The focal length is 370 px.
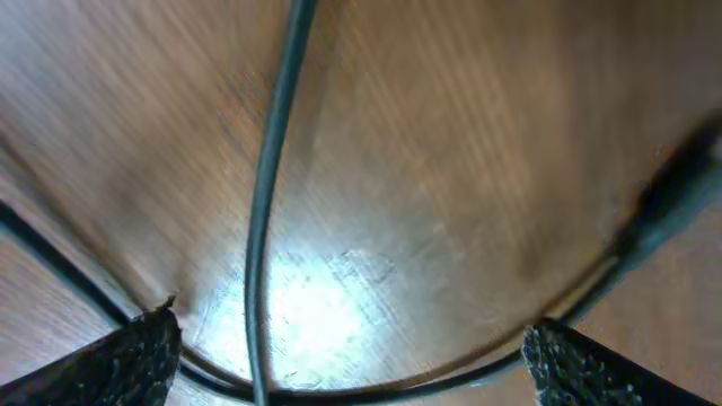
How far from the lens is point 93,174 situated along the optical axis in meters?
0.08

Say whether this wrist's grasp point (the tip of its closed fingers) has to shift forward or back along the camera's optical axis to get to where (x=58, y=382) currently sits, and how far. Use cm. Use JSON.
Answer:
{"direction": "back", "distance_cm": 3.6}

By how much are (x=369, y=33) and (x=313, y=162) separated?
2.9cm

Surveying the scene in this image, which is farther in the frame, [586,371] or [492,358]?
[492,358]

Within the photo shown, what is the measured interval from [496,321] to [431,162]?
0.197ft

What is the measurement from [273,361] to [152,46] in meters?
0.09

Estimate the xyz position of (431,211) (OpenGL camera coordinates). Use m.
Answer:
(0.017, -0.002, -0.090)

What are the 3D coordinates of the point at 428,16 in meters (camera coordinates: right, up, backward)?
(0.012, 0.035, -0.068)

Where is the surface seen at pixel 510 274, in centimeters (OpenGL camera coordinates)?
(4.2, -2.0, -10.3)

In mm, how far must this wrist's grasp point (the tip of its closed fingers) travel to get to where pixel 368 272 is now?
16

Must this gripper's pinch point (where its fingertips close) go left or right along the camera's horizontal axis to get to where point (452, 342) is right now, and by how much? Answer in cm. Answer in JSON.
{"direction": "right", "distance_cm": 3.0}

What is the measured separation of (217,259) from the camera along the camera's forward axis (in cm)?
9.2

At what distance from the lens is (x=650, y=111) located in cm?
8.1

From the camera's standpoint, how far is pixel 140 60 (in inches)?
2.66

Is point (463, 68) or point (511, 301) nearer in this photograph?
point (463, 68)

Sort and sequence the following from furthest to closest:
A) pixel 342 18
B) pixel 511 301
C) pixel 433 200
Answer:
pixel 511 301 > pixel 433 200 > pixel 342 18

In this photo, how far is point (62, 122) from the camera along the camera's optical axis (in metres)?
0.07

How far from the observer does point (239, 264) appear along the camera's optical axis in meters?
0.09

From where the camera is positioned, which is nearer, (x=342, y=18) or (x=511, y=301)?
(x=342, y=18)

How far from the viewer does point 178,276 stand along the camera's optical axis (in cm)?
9.4

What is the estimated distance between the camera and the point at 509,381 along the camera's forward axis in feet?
0.43

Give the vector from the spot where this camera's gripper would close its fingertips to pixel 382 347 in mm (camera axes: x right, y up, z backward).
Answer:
(8, -11, -19)

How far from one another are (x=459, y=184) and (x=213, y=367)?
92 mm

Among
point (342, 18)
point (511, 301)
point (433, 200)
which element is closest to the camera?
point (342, 18)

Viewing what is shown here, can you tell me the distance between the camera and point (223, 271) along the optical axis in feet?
0.31

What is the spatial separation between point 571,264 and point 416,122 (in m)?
0.06
